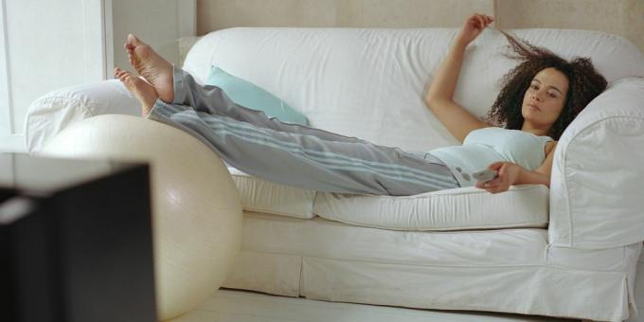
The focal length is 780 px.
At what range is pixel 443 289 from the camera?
215cm

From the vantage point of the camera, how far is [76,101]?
2.26 meters

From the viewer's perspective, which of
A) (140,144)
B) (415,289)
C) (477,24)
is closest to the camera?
(140,144)

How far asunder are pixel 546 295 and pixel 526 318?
12 centimetres

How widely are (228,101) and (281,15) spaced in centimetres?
128

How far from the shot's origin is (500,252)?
81.4 inches

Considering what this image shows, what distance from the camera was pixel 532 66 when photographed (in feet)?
8.29

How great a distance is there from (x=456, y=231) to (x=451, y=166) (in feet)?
0.79

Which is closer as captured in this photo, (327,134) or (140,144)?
(140,144)

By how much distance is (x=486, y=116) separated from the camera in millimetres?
2605

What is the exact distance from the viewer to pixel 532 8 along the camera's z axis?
124 inches

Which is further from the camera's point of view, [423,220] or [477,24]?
[477,24]

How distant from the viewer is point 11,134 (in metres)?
3.17

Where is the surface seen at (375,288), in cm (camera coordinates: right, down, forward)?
(15, 36, 220)

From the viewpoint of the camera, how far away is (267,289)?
2.29 meters

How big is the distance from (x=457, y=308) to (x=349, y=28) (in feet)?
3.99

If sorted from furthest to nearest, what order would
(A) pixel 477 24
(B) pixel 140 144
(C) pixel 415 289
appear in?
(A) pixel 477 24 → (C) pixel 415 289 → (B) pixel 140 144

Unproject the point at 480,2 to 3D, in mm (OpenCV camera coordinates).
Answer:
(638, -638, 3127)

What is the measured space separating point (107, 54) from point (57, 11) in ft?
0.93

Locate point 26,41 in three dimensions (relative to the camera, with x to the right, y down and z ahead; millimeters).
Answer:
(-1174, -477, 3094)

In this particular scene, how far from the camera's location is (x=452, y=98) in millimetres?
2641

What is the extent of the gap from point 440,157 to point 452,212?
0.29 metres
